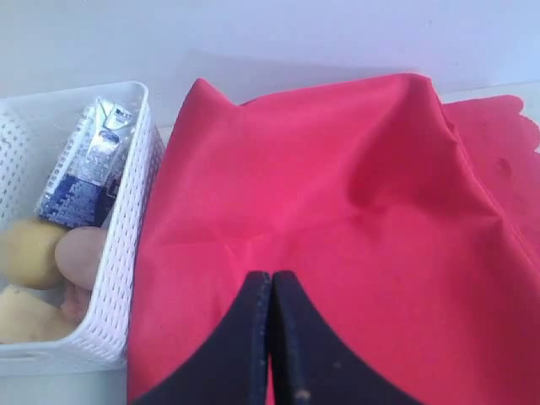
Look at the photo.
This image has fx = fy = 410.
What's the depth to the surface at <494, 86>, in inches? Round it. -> Approximately 16 inches.
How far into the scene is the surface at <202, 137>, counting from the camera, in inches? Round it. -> That's 12 inches.
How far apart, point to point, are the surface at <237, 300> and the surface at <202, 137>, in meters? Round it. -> It comes to 0.23 meters.
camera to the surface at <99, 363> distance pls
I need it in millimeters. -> Close to 276 millimeters.
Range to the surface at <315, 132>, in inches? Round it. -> It's 13 inches away.
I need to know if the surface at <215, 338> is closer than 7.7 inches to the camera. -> yes
